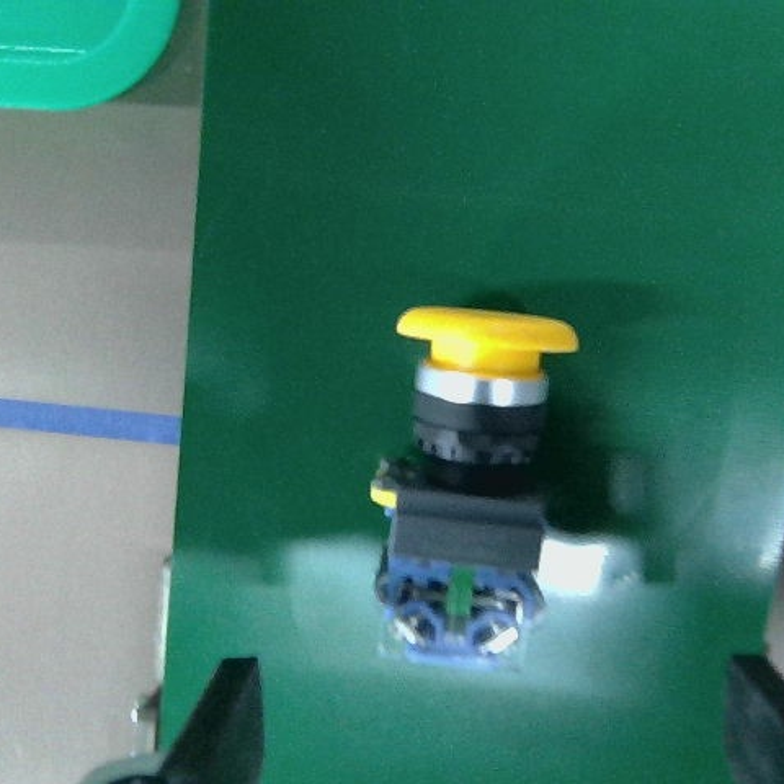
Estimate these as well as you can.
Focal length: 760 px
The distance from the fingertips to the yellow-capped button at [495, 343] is 6.8 centimetres.
